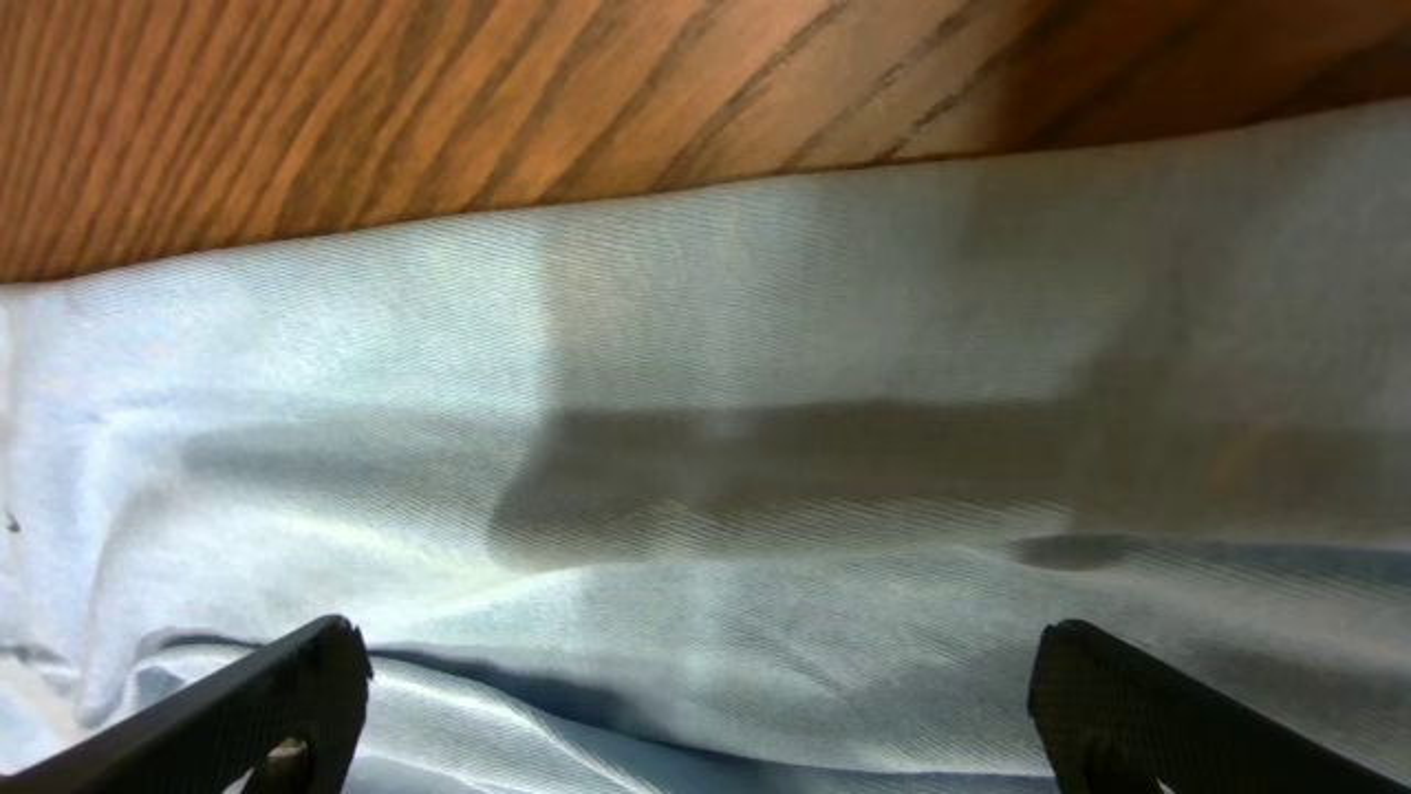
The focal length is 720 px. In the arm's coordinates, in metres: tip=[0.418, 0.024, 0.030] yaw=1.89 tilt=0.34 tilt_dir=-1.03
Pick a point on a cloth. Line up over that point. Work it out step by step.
Cloth: pixel (702, 455)
Going straight down, the gripper lands at: (766, 500)
Gap right in the picture ≈ -0.012 m
Gap up in the picture ≈ 0.006 m
Picture right, in the arm's axes = (cos(yaw), sin(yaw)) = (cos(1.89), sin(1.89)) = (-0.314, 0.949)
Picture up, in the arm's axes = (-sin(yaw), cos(yaw)) = (-0.949, -0.314)
Move = gap right × picture right + gap up × picture up = -0.012 × (-0.314, 0.949) + 0.006 × (-0.949, -0.314) = (-0.002, -0.013) m
Target = tip + move = (0.418, 0.024) + (-0.002, -0.013) = (0.416, 0.011) m
Distance to move = √((-0.002)² + (-0.013)²) = 0.013 m
Lined up already (within 0.02 m)? 0.013 < 0.02, so yes
